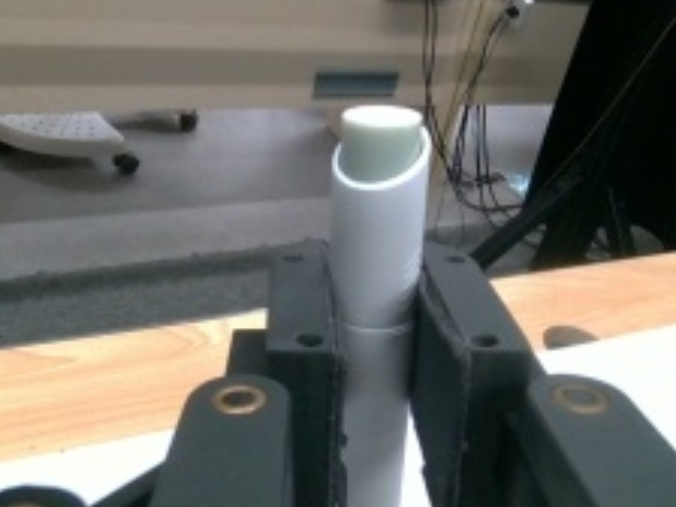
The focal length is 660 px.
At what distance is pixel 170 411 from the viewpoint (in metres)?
0.35

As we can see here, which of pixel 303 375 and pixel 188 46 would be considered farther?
pixel 188 46

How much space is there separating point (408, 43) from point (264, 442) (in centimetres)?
150.0

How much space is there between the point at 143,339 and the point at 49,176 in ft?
4.58

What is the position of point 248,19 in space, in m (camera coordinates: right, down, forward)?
(-0.179, -0.465, 1.296)

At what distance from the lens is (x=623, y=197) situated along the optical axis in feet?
5.01

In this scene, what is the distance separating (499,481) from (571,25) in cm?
174.5

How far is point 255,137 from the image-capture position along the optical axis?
2020mm

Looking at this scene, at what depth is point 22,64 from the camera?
1.16m

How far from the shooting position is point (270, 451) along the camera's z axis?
63mm

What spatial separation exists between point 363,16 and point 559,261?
0.73 metres

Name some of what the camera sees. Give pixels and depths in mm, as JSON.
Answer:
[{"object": "tube", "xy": [375, 351], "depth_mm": 100}]

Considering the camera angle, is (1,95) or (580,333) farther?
(1,95)

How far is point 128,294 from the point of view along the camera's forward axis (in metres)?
1.33

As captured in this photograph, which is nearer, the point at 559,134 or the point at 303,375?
the point at 303,375

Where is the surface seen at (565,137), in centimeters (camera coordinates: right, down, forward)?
(49.5, -25.4, 146.4)

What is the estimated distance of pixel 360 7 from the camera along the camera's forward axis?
1375mm

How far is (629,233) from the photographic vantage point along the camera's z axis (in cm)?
153.4
